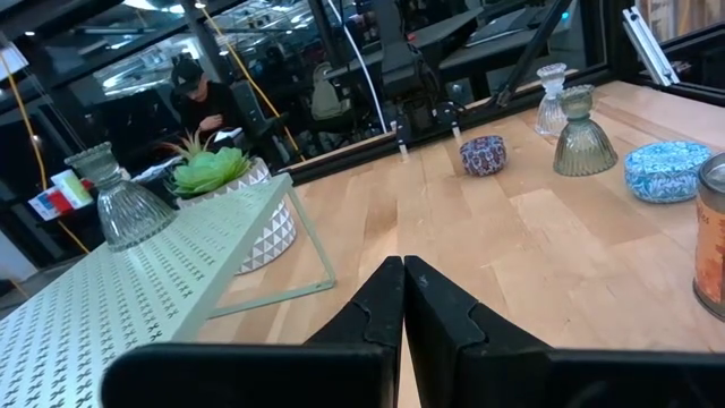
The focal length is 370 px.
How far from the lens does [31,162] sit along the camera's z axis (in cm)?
295.0

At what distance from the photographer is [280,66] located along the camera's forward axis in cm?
288.9

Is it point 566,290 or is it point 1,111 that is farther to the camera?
point 1,111

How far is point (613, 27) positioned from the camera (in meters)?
0.636

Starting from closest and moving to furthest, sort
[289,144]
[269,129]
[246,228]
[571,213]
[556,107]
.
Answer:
[246,228] → [571,213] → [556,107] → [269,129] → [289,144]

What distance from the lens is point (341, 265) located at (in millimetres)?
459

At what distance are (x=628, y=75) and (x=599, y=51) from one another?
89 mm

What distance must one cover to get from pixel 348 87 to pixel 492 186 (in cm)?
99.9

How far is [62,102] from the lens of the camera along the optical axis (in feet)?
9.815

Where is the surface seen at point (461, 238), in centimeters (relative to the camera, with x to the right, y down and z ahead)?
(10.8, 3.5, 41.5)

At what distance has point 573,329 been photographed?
26.7 centimetres

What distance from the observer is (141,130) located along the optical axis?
307.1 centimetres

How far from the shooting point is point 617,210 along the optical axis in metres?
0.362

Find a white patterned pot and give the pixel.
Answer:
[222,186]

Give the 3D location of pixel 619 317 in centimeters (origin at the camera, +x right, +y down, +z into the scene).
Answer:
(18.2, 7.9, 26.1)

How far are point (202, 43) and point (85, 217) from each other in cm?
160.4

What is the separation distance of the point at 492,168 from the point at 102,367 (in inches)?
18.60

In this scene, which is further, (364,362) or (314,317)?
(314,317)
